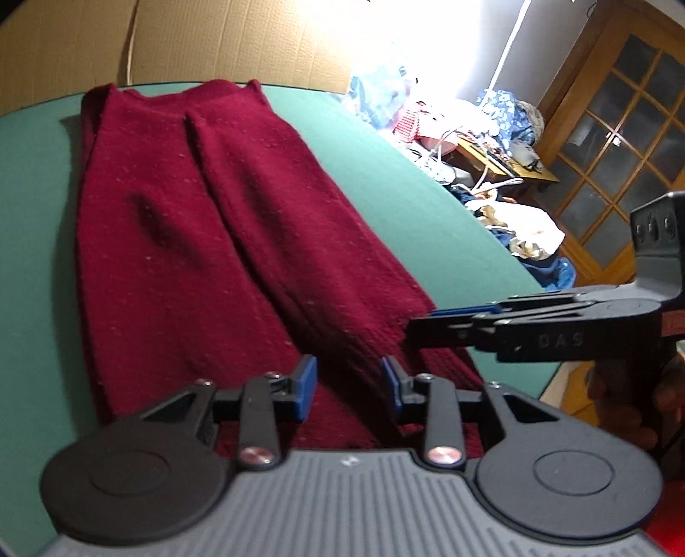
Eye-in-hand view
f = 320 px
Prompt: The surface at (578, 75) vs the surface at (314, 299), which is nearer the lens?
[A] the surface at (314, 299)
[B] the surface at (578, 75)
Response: A

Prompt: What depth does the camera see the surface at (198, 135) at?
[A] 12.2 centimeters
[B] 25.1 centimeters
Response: B

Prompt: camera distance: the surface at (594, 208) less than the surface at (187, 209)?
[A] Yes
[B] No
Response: B

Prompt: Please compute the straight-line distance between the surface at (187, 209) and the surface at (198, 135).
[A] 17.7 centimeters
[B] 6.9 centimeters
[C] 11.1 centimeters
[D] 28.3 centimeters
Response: C

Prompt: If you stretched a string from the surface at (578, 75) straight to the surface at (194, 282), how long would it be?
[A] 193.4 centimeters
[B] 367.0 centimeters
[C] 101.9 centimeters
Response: A

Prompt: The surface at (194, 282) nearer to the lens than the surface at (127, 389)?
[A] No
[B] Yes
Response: A

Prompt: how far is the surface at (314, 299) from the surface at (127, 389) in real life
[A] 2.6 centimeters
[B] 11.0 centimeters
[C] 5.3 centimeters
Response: B

